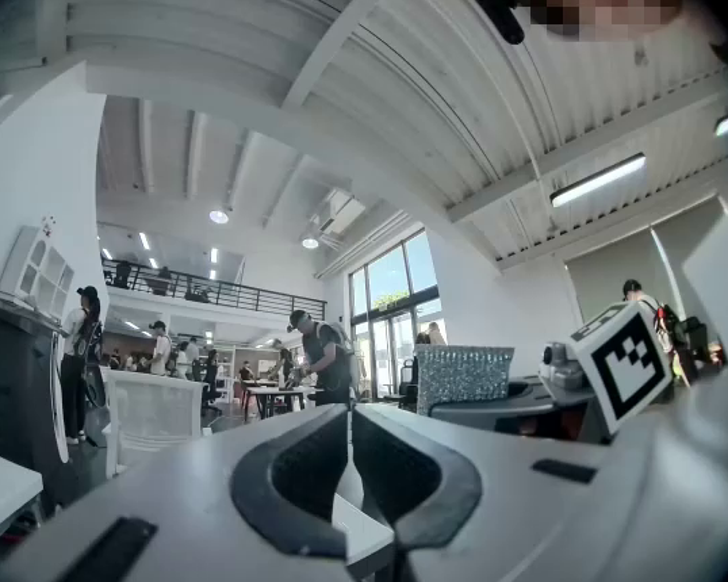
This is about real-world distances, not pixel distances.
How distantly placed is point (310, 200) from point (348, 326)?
3.820m

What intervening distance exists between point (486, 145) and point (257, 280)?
242.57 inches

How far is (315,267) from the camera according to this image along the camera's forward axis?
7.098m

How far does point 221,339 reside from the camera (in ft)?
15.862

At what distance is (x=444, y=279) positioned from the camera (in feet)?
12.722

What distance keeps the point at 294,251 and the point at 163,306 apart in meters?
4.296

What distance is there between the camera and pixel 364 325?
19.300 ft

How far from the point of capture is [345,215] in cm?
524.8

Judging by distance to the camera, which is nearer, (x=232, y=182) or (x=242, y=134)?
(x=242, y=134)

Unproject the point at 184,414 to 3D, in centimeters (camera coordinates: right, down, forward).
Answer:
(-80.8, 56.8, 62.2)

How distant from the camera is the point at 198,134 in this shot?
2800 mm

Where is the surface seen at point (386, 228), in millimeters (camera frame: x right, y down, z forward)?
(571, -1580, 4989)

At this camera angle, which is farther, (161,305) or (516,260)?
(161,305)

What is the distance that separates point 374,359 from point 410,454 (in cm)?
553.8

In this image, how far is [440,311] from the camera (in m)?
4.223

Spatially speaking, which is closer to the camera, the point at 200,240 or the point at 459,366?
the point at 459,366

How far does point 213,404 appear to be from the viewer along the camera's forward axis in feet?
11.598

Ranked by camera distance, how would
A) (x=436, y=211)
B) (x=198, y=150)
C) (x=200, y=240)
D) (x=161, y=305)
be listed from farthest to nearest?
(x=200, y=240), (x=161, y=305), (x=198, y=150), (x=436, y=211)

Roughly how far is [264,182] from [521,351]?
635.4 centimetres

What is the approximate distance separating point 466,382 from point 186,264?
6.773 metres

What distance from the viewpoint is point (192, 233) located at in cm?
438.4

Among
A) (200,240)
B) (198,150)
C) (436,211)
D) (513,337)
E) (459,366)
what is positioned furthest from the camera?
(200,240)

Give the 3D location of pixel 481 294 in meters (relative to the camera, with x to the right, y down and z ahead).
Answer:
(2.029, 0.046, 3.301)
